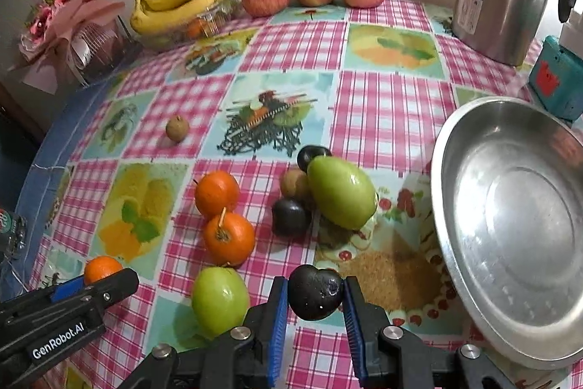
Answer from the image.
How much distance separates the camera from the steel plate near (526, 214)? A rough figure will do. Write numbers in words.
Seven inches
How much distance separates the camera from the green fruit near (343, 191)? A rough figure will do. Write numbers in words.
Six inches
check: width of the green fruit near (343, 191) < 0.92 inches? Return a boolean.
False
